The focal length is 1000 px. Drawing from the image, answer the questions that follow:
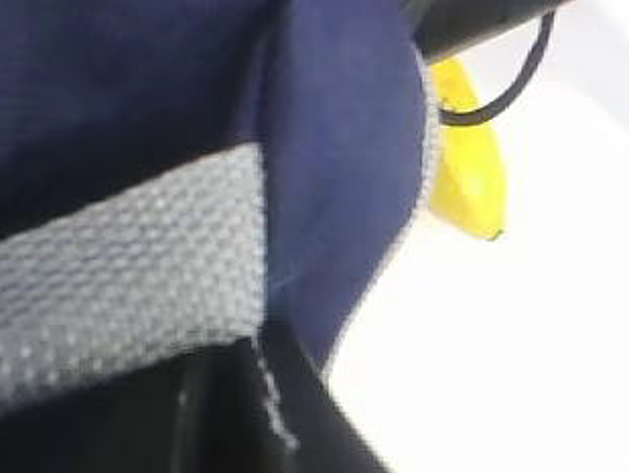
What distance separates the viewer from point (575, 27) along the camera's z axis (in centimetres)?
48.1

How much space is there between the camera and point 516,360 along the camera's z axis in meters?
0.406

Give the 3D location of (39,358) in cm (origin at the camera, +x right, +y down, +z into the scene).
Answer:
(-2.6, 1.2, 9.5)

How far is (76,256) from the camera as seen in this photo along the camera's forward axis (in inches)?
3.89

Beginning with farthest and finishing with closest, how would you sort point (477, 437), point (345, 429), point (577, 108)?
point (577, 108)
point (477, 437)
point (345, 429)

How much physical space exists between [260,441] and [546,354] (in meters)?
0.339

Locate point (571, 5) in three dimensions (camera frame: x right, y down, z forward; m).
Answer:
(0.121, -0.110, 0.484)

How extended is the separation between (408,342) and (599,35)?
0.654 ft

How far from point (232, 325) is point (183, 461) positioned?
0.062ft

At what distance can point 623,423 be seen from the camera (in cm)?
42.8

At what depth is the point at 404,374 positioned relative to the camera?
1.235 feet

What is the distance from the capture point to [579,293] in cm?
43.4

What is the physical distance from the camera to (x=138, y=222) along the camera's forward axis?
0.101 meters

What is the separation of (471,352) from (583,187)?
0.104 metres

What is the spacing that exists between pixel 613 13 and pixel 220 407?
443 millimetres

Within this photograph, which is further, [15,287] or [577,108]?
[577,108]

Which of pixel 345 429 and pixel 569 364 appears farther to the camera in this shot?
pixel 569 364

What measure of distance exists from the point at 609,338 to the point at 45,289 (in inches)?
14.61

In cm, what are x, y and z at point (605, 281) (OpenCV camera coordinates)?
(12.2, 1.8, 44.5)

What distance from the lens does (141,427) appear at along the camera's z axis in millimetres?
90

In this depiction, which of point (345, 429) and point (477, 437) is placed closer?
point (345, 429)

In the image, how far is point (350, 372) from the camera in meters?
0.364

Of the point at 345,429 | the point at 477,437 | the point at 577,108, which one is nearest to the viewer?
the point at 345,429
